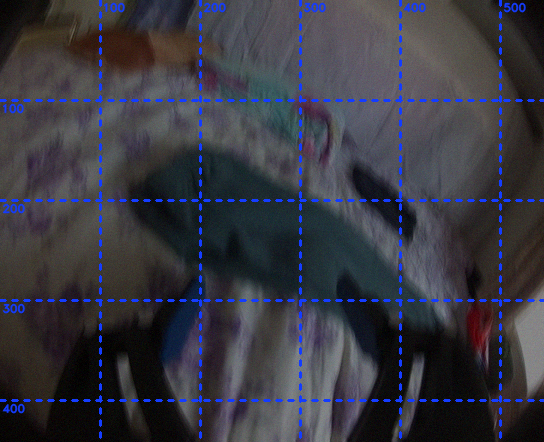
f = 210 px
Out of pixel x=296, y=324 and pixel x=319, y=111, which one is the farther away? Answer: pixel x=319, y=111
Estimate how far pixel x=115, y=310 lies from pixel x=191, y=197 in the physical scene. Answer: 89mm
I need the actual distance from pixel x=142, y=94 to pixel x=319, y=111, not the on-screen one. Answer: 368mm
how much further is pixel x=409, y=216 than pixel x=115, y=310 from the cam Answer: 496mm
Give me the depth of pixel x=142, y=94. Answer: 222mm
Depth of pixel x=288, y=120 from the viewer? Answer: 447mm
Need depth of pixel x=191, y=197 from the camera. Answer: 137mm
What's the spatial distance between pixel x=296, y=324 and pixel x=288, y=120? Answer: 443mm
